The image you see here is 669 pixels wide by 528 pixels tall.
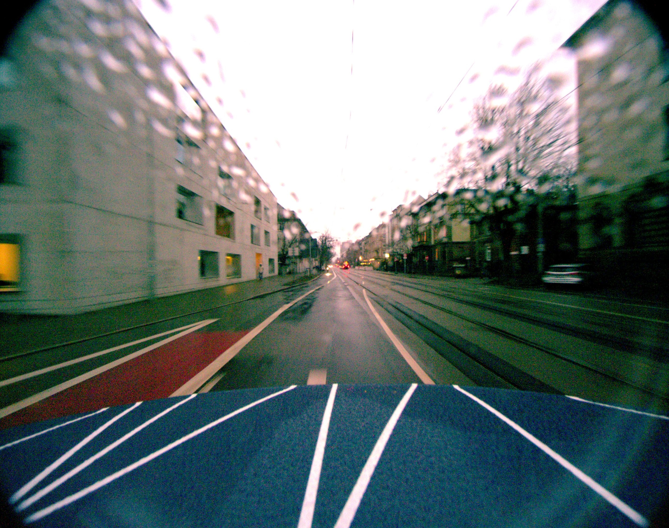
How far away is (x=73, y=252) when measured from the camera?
26.3ft

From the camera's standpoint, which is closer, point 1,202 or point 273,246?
point 1,202

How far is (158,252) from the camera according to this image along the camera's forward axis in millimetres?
11892

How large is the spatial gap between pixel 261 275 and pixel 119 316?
16.2 metres

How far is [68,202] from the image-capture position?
786 cm

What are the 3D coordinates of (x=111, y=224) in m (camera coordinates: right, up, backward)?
(-9.00, 1.70, -9.42)

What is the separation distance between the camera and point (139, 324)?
25.4ft

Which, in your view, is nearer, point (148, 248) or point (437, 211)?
point (148, 248)

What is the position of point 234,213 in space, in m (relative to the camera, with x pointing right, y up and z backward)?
(-9.07, 4.78, -20.95)

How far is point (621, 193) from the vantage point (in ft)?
52.8

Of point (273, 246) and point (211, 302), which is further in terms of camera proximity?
point (273, 246)

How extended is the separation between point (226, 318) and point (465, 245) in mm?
39222

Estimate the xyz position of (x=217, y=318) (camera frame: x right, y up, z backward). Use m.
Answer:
(-4.23, -1.85, -8.44)

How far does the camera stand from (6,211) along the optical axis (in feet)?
25.6

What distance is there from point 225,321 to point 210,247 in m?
11.0

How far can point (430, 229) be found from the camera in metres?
44.8

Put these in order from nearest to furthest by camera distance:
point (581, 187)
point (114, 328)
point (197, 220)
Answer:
point (114, 328) < point (197, 220) < point (581, 187)

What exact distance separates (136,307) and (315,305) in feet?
25.1

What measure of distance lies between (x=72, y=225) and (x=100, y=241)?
1017 mm

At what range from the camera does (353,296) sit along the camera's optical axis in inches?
485

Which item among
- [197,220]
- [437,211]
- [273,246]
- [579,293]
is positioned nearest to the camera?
[579,293]

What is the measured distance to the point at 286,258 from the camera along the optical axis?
135 ft

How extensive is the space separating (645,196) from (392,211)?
6096 cm
